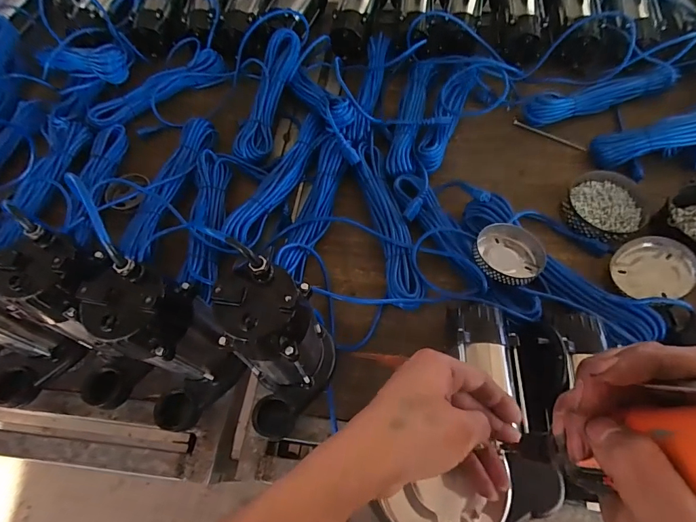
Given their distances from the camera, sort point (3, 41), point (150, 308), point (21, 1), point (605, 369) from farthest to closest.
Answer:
point (21, 1), point (3, 41), point (150, 308), point (605, 369)

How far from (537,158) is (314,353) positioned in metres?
0.613

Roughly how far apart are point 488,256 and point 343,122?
0.396 metres

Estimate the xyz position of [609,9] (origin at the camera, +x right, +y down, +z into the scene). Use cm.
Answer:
(62.2, -60.0, 94.2)

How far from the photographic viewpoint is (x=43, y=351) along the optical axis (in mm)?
587

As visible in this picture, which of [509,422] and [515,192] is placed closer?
[509,422]

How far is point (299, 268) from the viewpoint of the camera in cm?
68.6

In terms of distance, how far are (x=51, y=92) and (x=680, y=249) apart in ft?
4.663

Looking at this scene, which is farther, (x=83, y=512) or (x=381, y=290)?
(x=83, y=512)

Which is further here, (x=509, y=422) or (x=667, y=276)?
(x=667, y=276)

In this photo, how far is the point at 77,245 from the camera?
1.496ft

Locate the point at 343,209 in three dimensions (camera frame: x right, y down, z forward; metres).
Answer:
(-0.009, -0.106, 0.811)

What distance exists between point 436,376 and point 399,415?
0.123 feet

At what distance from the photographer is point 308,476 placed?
0.235m

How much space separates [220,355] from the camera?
565 mm

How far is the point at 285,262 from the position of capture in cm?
65.9

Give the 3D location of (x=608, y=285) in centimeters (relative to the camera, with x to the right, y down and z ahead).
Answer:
(44.3, 4.1, 67.5)

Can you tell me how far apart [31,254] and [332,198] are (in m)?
0.478

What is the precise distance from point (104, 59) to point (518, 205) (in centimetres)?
100.4

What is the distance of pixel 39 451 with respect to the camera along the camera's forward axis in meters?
0.585

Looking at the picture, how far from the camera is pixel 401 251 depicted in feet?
2.228

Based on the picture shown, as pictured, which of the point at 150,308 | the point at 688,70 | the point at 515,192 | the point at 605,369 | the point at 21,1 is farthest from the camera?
the point at 21,1

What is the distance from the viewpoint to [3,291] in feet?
1.402
